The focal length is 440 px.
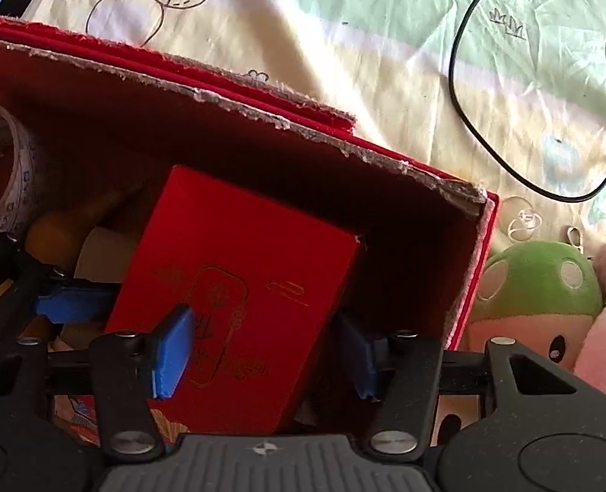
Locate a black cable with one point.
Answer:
(451, 71)

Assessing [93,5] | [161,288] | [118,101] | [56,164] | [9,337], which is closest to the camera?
[9,337]

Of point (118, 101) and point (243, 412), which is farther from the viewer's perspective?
point (118, 101)

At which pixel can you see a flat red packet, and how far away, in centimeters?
(246, 288), 14.0 centimeters

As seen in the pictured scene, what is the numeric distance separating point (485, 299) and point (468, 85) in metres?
0.150

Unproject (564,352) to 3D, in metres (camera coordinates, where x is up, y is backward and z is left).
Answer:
(-0.053, -0.182, -0.125)

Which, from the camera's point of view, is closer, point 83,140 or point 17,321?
point 17,321

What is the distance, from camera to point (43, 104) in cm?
23.3

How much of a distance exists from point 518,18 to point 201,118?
0.276 meters

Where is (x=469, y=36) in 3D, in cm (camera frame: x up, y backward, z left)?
(14.7, -28.1, -12.4)

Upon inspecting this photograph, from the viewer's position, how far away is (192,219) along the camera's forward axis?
0.475 ft

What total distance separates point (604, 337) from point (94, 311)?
193mm

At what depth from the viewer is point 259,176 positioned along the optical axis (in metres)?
0.203

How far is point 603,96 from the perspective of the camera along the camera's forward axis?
0.275 m

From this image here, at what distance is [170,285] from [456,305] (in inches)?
3.60

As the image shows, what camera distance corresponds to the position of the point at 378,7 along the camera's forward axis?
282 millimetres

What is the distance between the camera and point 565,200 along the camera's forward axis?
24.7cm

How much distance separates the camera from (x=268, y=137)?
146mm

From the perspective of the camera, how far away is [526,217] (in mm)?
255
